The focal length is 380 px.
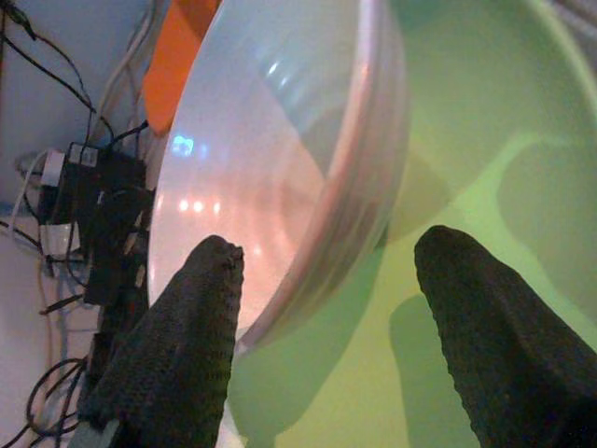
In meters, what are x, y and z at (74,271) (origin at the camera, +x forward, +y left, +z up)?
(0.537, 0.329, -0.061)

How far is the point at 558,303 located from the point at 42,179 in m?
0.589

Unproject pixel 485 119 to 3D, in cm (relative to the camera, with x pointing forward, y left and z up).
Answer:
(11.6, -5.7, 3.4)

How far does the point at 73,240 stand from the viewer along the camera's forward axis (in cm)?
51.3

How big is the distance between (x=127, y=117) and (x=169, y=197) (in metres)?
0.404

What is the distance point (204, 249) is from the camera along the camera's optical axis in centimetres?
9.4

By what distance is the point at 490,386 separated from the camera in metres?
0.067

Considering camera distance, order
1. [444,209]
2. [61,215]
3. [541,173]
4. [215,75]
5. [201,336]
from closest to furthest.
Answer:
[201,336], [541,173], [444,209], [215,75], [61,215]

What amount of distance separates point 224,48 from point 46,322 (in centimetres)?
56.0

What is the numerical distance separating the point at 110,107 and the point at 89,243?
7.55 inches

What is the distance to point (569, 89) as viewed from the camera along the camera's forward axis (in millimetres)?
96

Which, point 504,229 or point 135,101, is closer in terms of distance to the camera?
point 504,229

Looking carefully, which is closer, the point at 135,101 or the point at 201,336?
the point at 201,336

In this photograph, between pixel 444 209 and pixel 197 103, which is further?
pixel 197 103

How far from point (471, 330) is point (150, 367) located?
0.195 ft

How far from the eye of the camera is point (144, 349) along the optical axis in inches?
2.55

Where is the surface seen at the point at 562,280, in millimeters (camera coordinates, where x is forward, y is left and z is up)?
(97, -68, -13)

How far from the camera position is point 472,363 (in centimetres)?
7.2

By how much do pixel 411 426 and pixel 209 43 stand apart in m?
0.171

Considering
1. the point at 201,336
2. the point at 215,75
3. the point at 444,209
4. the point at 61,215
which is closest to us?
the point at 201,336

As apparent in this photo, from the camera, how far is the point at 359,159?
0.076 meters

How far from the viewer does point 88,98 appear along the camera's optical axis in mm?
511

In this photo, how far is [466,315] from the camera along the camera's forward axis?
0.076 metres
